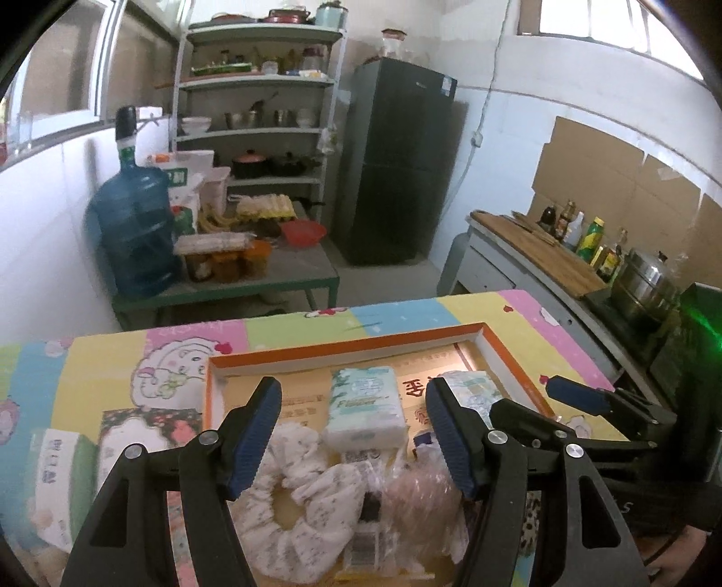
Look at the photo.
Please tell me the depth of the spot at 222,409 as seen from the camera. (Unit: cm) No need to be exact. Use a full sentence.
Looking through the camera, the spot at 222,409 is about 21 cm away.
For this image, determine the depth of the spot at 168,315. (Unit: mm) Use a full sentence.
The distance between the lens and the spot at 168,315 is 1174 mm.
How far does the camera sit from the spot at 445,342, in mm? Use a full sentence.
The depth of the spot at 445,342 is 299 mm.
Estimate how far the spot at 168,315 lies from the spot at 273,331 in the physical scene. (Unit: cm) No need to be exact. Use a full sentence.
The 3D distance between the spot at 273,331 and the spot at 168,315 comes to 123 cm.
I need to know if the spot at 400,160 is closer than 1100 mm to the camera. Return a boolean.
false
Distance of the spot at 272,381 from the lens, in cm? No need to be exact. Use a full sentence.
From the lens, the spot at 272,381 is about 11 cm away.
